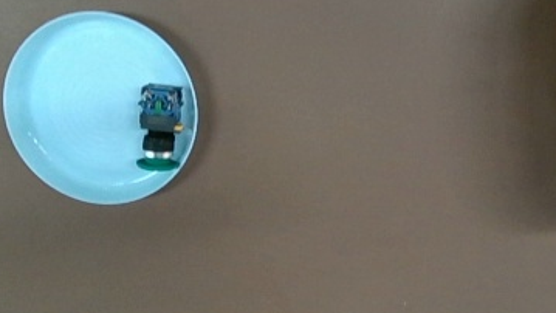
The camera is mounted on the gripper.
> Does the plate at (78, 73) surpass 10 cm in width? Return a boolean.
True
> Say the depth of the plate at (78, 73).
Roughly 57.2 cm.
